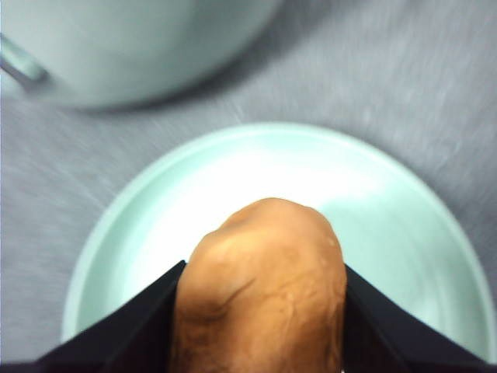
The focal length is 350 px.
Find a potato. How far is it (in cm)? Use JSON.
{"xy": [261, 293], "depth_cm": 8.2}
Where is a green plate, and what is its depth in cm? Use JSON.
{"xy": [402, 240], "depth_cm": 18.7}
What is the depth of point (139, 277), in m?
0.194
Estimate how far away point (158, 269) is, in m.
0.197
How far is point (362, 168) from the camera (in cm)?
18.8
